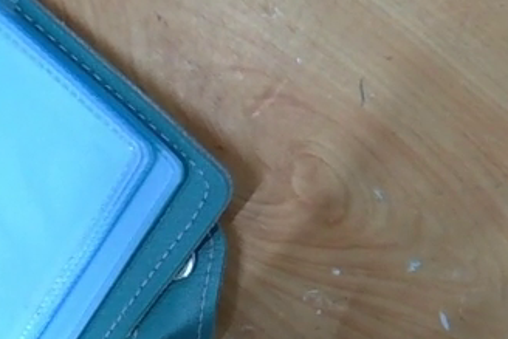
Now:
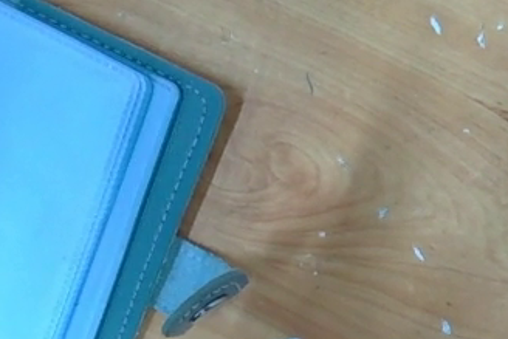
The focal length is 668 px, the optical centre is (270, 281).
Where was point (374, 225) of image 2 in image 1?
[400, 277]
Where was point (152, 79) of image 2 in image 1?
moved
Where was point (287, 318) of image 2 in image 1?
out of view
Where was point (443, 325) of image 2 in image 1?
out of view
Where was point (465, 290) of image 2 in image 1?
out of view
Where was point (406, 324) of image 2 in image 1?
out of view
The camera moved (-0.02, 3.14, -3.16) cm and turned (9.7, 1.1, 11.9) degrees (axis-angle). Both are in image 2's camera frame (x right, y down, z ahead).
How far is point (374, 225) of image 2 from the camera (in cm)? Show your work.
Match in image 1: (400, 277)
Lens distortion: small
Without the rotation = (400, 277) rotated by (-9.7, -1.1, -11.9) degrees = (396, 364)
Disparity in y = 364 - 225 = 139 px
Pixels from centre = 364 - 281 = 83 px
Depth = (focal length * move down - pixels from centre * move ahead) / disparity = (668 * 3.14 - 83 * (-3.16)) / 139 = (2097.52 - (-262.28)) / 139 = 2359.8 / 139 = 17.0 cm
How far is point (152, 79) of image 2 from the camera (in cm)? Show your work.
Match in image 1: it moved, so can't triangulate
Depth ≈ 15.8 cm
